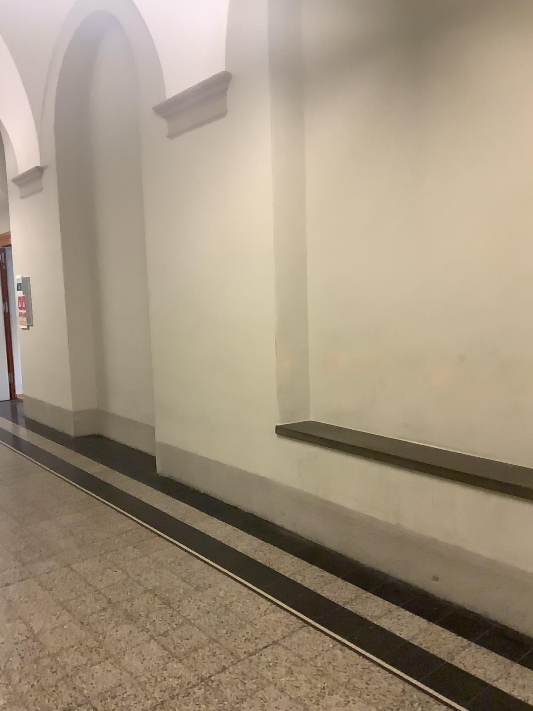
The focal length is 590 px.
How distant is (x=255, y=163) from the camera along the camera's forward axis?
3889 millimetres

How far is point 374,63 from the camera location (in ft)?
11.0

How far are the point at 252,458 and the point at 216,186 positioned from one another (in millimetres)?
1956

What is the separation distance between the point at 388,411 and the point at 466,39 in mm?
2023

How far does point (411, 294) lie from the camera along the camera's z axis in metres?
3.32

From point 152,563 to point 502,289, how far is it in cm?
246

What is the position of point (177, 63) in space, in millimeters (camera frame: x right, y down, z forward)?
(-657, -2126, 4406)

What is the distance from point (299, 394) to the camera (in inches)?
159

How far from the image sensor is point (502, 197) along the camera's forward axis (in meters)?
2.85

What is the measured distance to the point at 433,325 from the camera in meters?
3.23

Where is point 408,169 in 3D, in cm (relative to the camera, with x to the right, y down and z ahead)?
(79, -99, 325)

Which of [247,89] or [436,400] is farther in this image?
[247,89]

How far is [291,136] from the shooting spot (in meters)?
3.77

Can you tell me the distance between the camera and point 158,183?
483cm

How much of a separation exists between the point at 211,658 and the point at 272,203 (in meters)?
2.59

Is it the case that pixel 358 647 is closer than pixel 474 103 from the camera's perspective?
Yes

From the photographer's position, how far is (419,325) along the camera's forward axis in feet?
10.8

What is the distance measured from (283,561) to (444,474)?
1.11 metres

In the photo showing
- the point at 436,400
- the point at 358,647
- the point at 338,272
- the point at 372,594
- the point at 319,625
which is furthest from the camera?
the point at 338,272

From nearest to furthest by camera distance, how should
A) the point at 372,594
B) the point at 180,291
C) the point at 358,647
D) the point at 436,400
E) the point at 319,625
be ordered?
the point at 358,647, the point at 319,625, the point at 372,594, the point at 436,400, the point at 180,291

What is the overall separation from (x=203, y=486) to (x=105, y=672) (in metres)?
2.24

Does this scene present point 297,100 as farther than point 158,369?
No

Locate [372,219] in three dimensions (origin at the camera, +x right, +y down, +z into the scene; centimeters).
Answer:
(63, -76, 349)
